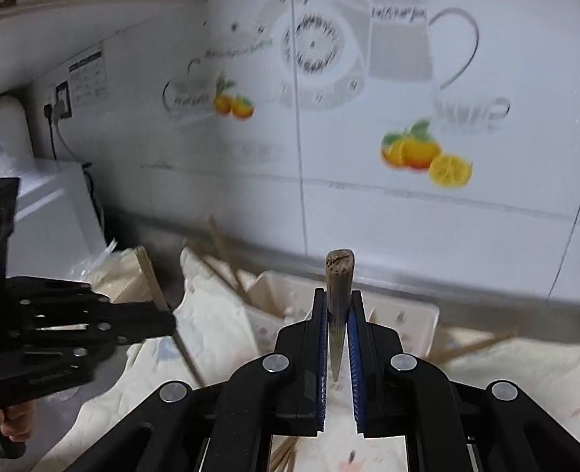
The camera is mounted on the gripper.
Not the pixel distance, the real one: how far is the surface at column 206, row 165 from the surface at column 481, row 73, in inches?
My estimate is 14.9 inches.
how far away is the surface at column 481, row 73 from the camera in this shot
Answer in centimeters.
About 24.2 centimeters from the camera.
